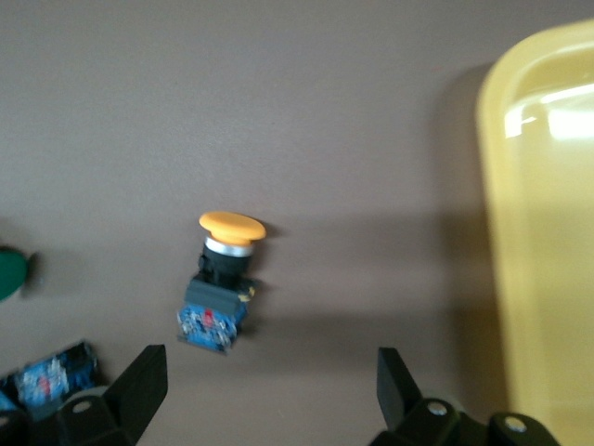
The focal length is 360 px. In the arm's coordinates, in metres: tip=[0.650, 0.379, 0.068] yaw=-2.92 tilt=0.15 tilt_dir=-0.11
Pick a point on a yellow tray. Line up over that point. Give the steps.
Yellow tray: pixel (547, 233)
Going straight down, the gripper lands at: (297, 308)
Error right in the picture: about 0.149 m
Error up in the picture: about 0.050 m
Picture right, in the arm's axes = (cos(yaw), sin(yaw)) = (cos(-2.92), sin(-2.92)) = (-0.976, -0.220)
Picture up, in the arm's axes = (-sin(yaw), cos(yaw)) = (0.220, -0.976)
Move = error right * picture right + error up * picture up = 0.149 * (-0.976, -0.220) + 0.050 * (0.220, -0.976) = (-0.134, -0.082) m
Target = tip + move = (0.650, 0.379) + (-0.134, -0.082) = (0.516, 0.297) m
Length of the move = sqrt((-0.134)^2 + (-0.082)^2) = 0.157 m
Already lined up (within 0.02 m)? 0.157 >= 0.02, so no
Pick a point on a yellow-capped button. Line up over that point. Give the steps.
Yellow-capped button: pixel (219, 282)
Going straight down, the gripper lands at: (297, 308)
Error right in the picture: about -0.043 m
Error up in the picture: about 0.022 m
Picture right, in the arm's axes = (cos(yaw), sin(yaw)) = (cos(-2.92), sin(-2.92)) = (-0.976, -0.220)
Picture up, in the arm's axes = (-sin(yaw), cos(yaw)) = (0.220, -0.976)
Move = error right * picture right + error up * picture up = -0.043 * (-0.976, -0.220) + 0.022 * (0.220, -0.976) = (0.047, -0.012) m
Target = tip + move = (0.650, 0.379) + (0.047, -0.012) = (0.697, 0.367) m
Length of the move = sqrt(0.047^2 + (-0.012)^2) = 0.049 m
Already lined up (within 0.02 m)? 0.049 >= 0.02, so no
